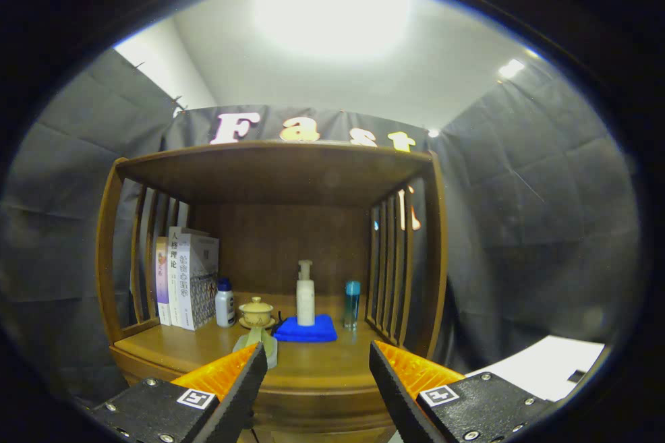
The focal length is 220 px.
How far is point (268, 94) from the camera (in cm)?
204.3
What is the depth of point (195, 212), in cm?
58.8
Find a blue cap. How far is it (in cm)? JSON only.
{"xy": [352, 287], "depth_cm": 50.4}
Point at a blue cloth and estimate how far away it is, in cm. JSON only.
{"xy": [319, 332], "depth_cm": 43.5}
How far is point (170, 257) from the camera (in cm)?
41.9
